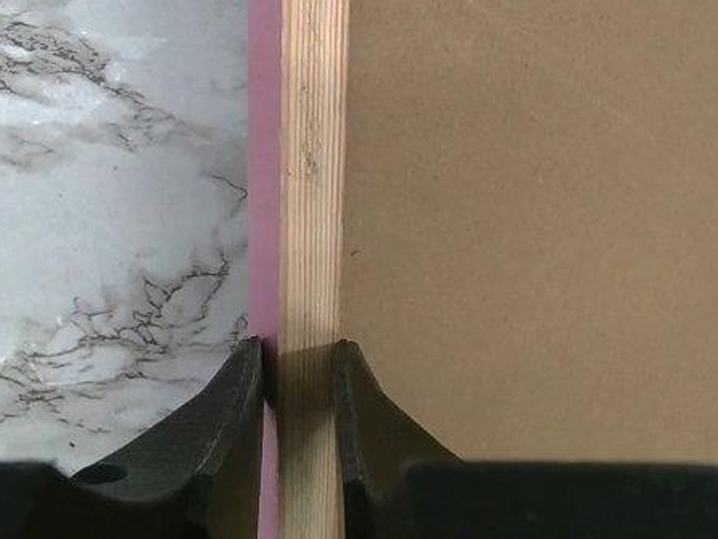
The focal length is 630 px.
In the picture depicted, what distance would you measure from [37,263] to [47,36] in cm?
7.5

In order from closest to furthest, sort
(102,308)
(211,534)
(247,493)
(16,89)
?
(211,534) → (247,493) → (16,89) → (102,308)

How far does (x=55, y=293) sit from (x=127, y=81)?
7.7cm

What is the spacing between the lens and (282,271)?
0.147 metres

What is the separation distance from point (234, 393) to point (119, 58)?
146 millimetres

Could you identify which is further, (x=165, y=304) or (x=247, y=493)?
(x=165, y=304)

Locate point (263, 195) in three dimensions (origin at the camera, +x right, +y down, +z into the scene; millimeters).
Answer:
(-23, -18, 149)

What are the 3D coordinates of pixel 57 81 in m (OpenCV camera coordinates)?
(-0.098, -0.061, 0.201)

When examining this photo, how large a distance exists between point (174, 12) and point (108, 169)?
0.187 ft

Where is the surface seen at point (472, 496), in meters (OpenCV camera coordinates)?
(0.006, 0.012, 0.034)

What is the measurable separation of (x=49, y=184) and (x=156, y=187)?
3.5 cm

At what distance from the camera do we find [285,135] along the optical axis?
142mm

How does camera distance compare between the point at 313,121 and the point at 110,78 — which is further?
the point at 110,78

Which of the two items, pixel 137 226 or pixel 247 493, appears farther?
pixel 137 226

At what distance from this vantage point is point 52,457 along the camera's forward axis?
0.740ft

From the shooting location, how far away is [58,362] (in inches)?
8.64

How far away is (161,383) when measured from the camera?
0.232 metres

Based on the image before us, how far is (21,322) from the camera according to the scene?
0.699ft

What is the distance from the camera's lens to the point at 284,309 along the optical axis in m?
0.148

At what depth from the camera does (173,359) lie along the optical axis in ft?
0.758

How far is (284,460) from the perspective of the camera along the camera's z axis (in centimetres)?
15.1

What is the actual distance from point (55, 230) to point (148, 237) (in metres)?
0.031

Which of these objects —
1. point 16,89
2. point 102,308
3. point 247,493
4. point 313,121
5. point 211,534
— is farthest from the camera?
point 102,308
